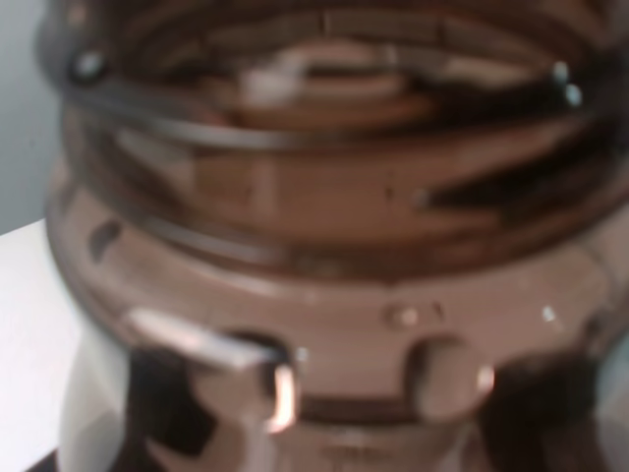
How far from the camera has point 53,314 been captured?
0.295 metres

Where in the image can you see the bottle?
(324,247)

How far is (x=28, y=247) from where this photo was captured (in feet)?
1.088

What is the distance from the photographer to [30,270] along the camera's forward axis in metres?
0.319

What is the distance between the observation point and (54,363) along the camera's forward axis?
0.898 feet

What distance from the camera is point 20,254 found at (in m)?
0.328

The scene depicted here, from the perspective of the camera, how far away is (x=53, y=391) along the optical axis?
0.861ft

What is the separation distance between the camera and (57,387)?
264 millimetres

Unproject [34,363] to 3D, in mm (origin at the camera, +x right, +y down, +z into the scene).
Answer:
(-127, 59, 275)

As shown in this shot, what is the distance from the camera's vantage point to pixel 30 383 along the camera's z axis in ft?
0.877
